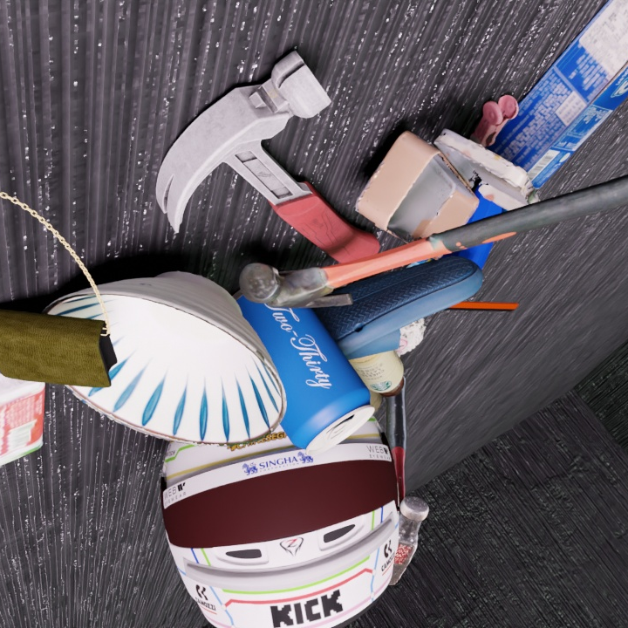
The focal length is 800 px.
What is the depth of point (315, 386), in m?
0.653
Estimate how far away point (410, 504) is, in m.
0.957
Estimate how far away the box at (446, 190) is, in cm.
67.9
